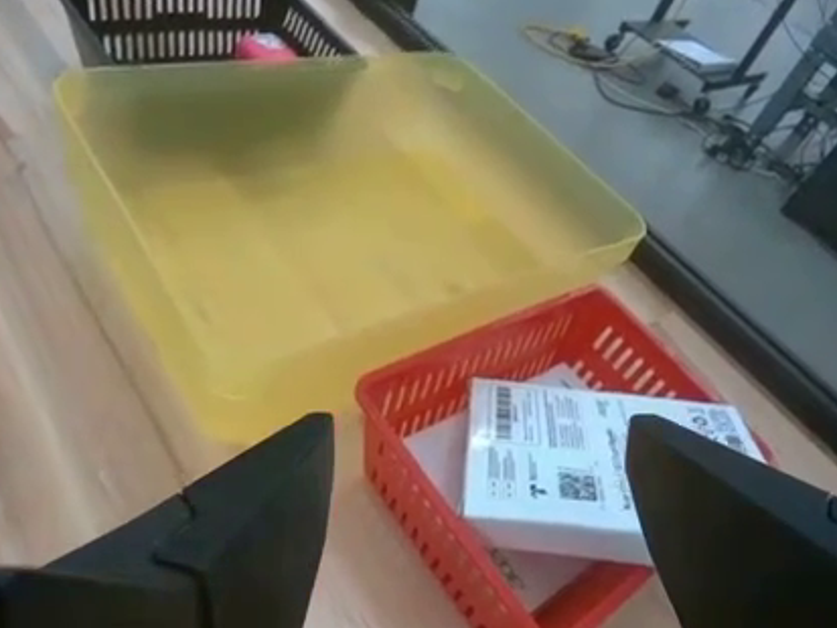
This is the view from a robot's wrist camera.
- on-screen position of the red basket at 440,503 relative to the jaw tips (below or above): below
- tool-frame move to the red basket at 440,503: left: 0.4 centimeters, then down: 7.8 centimeters, then forward: 9.0 centimeters
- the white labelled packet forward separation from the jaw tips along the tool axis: 12.2 centimeters
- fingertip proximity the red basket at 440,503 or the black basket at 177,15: the red basket
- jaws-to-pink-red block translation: left: 12.0 centimeters, then up: 7.6 centimeters, then forward: 36.8 centimeters
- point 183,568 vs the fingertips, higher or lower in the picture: lower
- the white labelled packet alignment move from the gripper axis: right: 4.6 centimeters, then down: 7.8 centimeters
